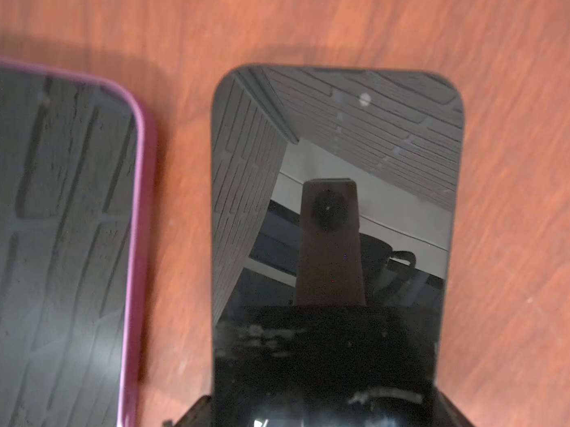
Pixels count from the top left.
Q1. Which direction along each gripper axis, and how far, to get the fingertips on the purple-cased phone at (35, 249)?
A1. Left 9.7 cm, up 4.6 cm, forward 2.0 cm.

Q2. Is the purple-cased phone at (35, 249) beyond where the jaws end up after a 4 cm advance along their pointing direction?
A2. No.

